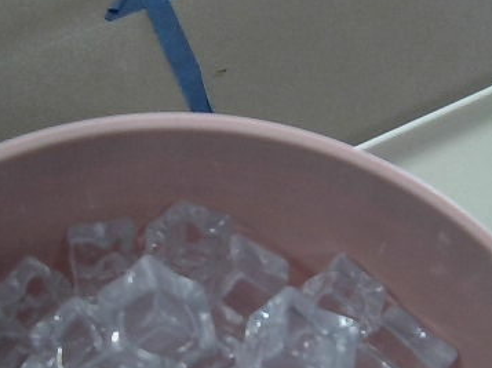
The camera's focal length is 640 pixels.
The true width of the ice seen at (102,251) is 2 centimeters.
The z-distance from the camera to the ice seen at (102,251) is 17 centimeters.
